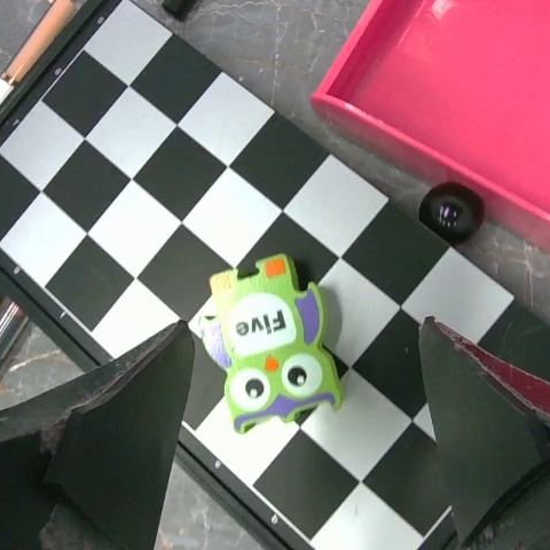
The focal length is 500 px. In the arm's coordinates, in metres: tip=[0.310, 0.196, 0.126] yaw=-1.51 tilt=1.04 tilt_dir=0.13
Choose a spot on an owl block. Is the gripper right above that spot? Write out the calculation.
Owl block: pixel (264, 332)
Going straight down, the gripper lands at: (324, 337)
Offset right in the image ≈ -0.026 m
Offset up in the image ≈ 0.003 m
Image right, in the arm's axes = (cos(yaw), sin(yaw)) = (cos(-1.51), sin(-1.51)) = (0.061, -0.998)
Image up, in the arm's axes = (-sin(yaw), cos(yaw)) = (0.998, 0.061)
Move = offset right * image right + offset up * image up = -0.026 * (0.061, -0.998) + 0.003 * (0.998, 0.061) = (0.001, 0.026) m
Target = tip + move = (0.310, 0.196) + (0.001, 0.026) = (0.311, 0.222) m
Distance to move = sqrt(0.001^2 + 0.026^2) = 0.026 m
Lined up (within 0.02 m)? 0.026 >= 0.02, so no
